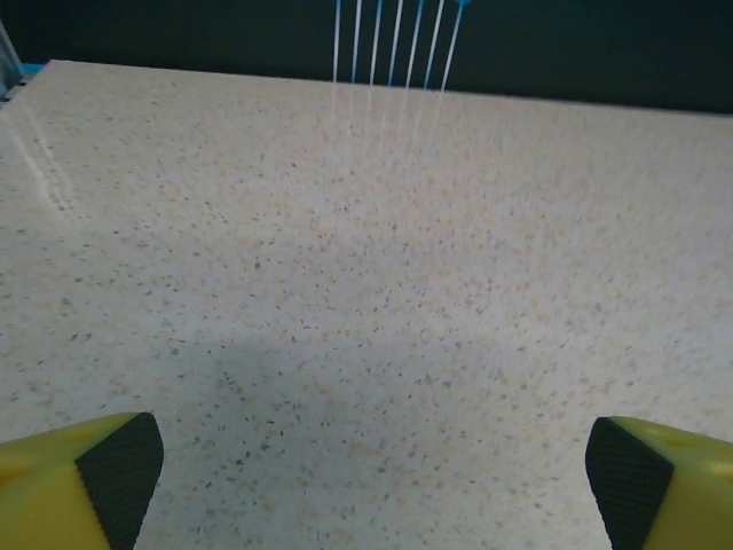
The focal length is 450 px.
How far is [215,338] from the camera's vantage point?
0.234 meters

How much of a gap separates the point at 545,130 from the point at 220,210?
30.6cm

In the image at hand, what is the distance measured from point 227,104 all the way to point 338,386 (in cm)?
28.6

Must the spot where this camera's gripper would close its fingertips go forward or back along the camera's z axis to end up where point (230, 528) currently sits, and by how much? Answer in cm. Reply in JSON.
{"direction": "forward", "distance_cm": 8.4}

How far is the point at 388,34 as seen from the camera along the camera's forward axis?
16.63 inches

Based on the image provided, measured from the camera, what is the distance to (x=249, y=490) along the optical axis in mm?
188

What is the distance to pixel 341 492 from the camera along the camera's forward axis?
19.1 centimetres

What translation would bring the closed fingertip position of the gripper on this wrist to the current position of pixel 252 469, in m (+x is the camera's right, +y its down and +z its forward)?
(-0.051, 0.051, 0.100)

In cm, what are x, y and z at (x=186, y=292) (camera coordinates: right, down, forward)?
(-10.2, 1.0, 25.2)

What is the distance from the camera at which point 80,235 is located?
27.3 centimetres

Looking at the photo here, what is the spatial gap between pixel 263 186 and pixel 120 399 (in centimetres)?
17.2

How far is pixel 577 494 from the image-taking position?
7.88 inches

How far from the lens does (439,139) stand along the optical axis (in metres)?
0.388

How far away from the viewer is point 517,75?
452mm

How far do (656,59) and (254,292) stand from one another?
461mm

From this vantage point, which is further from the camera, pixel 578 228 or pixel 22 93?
pixel 22 93

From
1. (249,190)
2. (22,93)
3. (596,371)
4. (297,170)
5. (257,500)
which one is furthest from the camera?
(22,93)

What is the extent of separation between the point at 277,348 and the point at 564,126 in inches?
13.93

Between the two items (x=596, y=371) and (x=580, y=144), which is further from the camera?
(x=580, y=144)

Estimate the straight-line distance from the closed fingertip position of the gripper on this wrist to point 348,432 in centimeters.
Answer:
12.3

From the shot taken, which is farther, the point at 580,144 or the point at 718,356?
the point at 580,144

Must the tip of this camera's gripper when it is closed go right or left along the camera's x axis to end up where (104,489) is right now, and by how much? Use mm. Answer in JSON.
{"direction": "left", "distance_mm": 46}

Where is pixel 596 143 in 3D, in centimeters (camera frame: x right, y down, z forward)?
(21.3, -12.1, 41.0)

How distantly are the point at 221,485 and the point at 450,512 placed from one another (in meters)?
0.098

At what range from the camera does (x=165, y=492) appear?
0.603 feet

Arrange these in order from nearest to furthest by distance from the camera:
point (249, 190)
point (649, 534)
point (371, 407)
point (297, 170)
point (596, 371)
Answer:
point (649, 534) → point (371, 407) → point (596, 371) → point (249, 190) → point (297, 170)

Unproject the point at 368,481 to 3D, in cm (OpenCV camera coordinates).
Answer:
(0.1, 9.1, 19.5)
